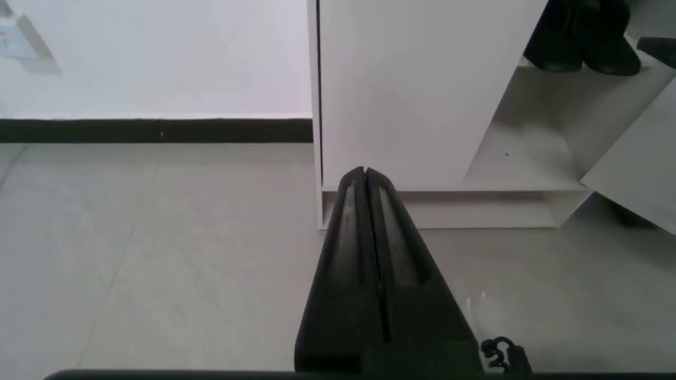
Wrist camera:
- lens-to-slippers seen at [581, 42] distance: 44.0 centimeters
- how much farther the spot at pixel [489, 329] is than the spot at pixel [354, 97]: 14.5 centimeters
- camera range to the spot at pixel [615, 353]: 53.9 centimeters
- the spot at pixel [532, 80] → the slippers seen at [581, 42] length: 26.1 centimeters
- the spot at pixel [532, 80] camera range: 68.7 centimeters
